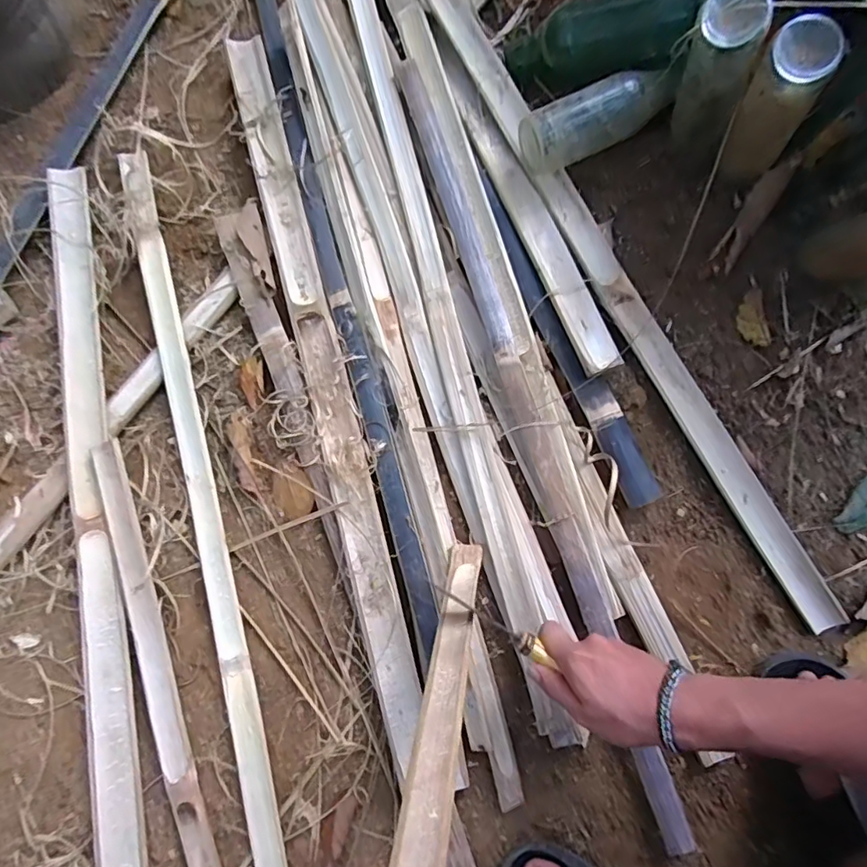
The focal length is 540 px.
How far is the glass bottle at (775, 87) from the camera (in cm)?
51.7
